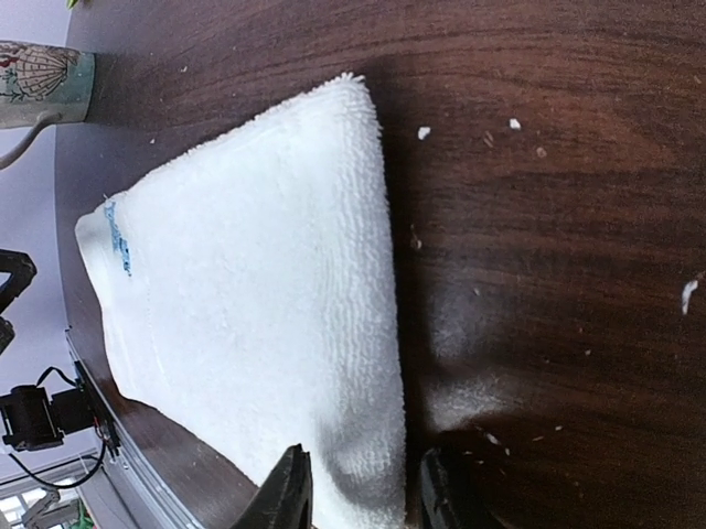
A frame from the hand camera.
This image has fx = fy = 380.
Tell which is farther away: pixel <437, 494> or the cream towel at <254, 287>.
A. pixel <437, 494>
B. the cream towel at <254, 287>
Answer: B
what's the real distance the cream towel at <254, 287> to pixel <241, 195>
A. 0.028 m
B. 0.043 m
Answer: A
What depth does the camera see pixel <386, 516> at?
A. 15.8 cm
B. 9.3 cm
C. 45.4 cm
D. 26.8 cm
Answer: B
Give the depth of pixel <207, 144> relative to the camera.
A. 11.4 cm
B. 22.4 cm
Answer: A
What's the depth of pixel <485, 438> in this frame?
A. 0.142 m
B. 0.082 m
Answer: B
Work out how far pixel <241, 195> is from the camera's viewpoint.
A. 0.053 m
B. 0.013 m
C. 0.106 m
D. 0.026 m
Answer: C
